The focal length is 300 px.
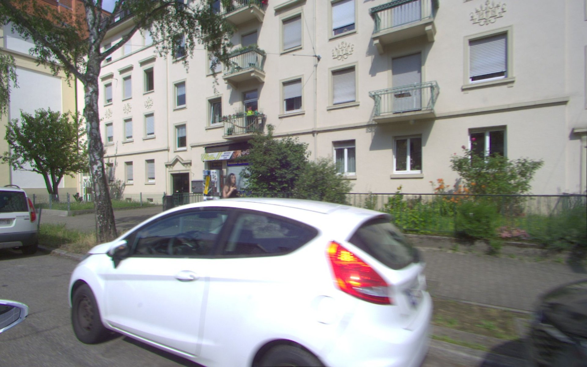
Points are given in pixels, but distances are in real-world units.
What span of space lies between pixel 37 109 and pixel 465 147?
105ft

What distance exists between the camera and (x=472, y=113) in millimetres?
11184

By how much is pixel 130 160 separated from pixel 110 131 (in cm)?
416

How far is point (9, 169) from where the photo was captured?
78.6 ft

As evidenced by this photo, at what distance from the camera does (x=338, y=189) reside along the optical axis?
8605 millimetres

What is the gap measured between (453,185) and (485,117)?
102 inches

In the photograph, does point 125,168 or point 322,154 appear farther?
point 125,168

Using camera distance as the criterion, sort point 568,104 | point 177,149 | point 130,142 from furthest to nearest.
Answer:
point 130,142, point 177,149, point 568,104

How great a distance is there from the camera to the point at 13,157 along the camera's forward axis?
21.2m

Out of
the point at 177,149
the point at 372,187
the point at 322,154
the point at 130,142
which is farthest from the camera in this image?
the point at 130,142

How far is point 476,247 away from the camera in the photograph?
6119mm

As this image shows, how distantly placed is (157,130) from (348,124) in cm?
1468

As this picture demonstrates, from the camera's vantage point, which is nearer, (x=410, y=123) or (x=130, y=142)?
(x=410, y=123)

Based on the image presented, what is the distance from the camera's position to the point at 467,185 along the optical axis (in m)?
11.4

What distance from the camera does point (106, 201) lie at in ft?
25.6

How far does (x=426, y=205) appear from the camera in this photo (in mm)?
11951

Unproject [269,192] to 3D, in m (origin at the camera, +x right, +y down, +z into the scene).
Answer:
(-0.81, 0.10, 10.13)

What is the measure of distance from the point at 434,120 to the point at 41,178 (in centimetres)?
3068

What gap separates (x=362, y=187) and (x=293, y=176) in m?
4.87

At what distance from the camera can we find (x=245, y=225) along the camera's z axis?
93.4 inches

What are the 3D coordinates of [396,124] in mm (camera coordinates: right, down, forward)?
(4326, -2628, 12706)

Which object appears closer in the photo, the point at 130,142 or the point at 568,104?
the point at 568,104

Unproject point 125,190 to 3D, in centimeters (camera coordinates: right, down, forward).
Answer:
(-1347, 8, 2407)
